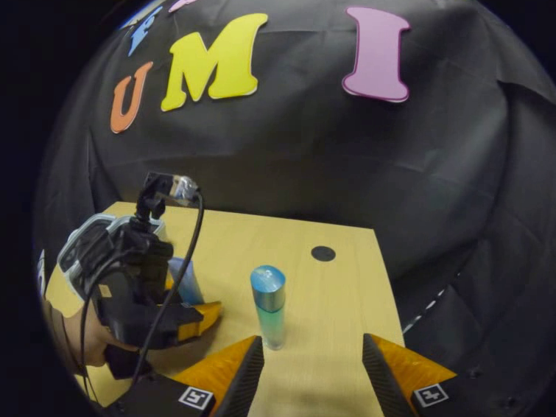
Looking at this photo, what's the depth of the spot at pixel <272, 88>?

590 mm

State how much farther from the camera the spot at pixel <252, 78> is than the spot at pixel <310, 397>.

344 mm

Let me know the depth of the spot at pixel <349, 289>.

449 mm

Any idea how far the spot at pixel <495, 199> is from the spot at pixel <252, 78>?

864 mm

